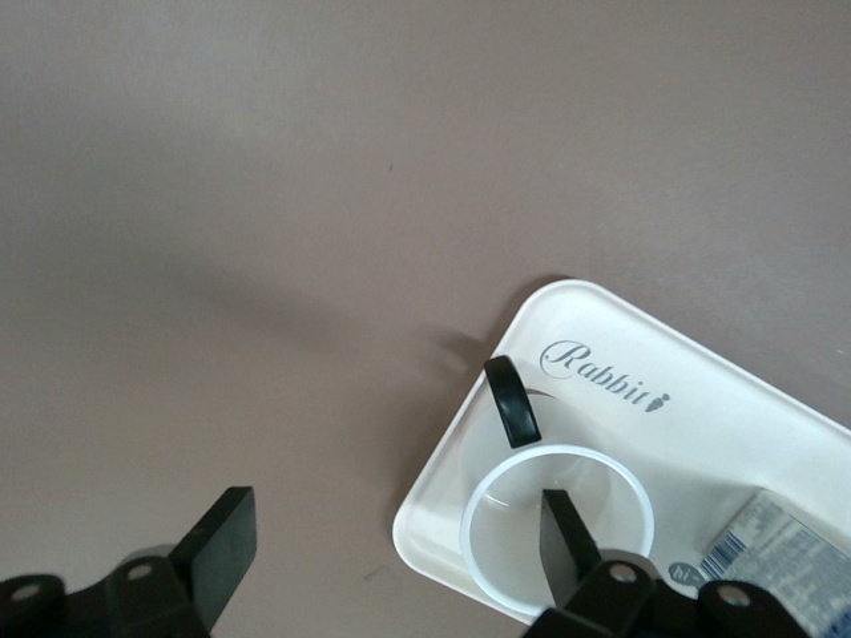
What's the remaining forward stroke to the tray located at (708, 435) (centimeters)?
Approximately 16.7 cm
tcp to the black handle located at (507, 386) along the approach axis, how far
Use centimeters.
Approximately 9.3 cm
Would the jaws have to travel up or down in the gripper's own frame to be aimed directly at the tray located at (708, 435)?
Down
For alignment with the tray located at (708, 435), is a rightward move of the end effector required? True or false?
True
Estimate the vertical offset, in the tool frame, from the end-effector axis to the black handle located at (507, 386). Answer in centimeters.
2.4 cm up
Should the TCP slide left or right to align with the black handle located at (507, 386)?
Right
